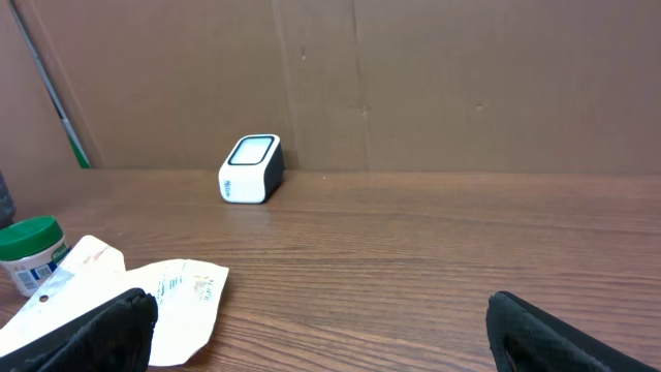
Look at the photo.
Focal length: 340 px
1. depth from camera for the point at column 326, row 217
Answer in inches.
Approx. 20.2 inches
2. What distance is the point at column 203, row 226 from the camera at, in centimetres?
Approx. 53.6 centimetres
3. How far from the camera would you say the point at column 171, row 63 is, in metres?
Approx. 0.711 metres
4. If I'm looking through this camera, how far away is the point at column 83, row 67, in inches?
Approx. 32.0 inches
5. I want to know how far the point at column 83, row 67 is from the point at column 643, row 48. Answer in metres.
Approx. 1.089 metres
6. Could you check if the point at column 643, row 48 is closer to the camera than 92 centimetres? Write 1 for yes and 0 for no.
1
